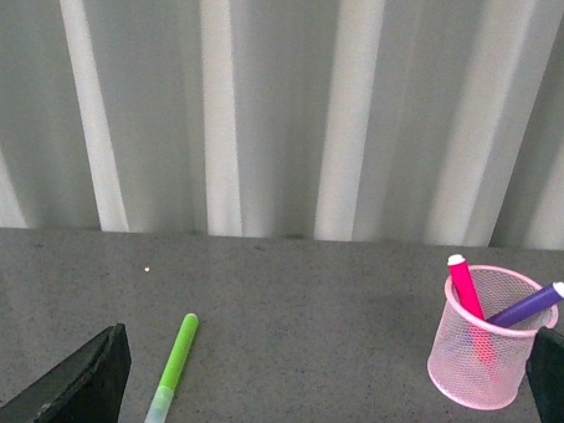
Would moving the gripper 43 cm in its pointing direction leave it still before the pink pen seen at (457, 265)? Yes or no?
No

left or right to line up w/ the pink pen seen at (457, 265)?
Easy: right.

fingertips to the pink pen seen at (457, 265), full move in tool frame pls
Go 13.4 cm right, 14.4 cm down and 25.5 cm forward.

